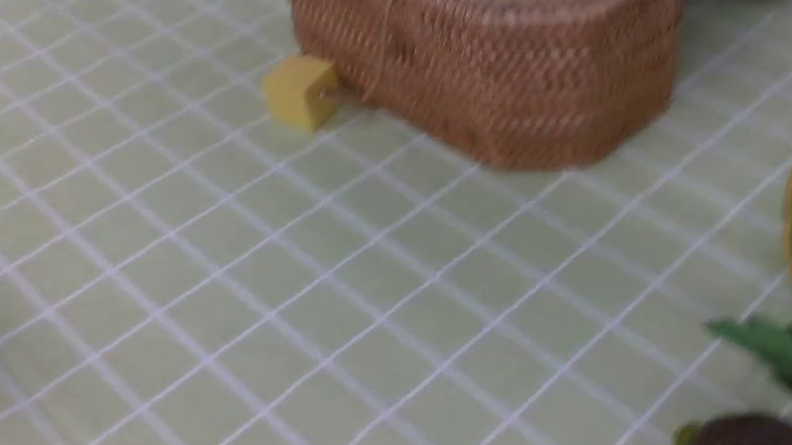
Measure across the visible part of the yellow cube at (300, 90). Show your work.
Actual size ≈ 4.7 cm
Endpoints: (297, 55), (304, 129)
Size in the image = √((304 - 297)² + (129 - 55)²) = 74 px
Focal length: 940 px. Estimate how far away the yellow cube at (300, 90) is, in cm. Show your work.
Depth = focal length · actual size / size in the image = 940 · 4.7 / 74 = 59.7 cm
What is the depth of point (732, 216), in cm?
54.5
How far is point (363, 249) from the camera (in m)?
0.538
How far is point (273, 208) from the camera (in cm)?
56.5
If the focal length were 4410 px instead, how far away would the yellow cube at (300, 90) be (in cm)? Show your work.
Depth = focal length · actual size / size in the image = 4410 · 4.7 / 74 = 280.1 cm
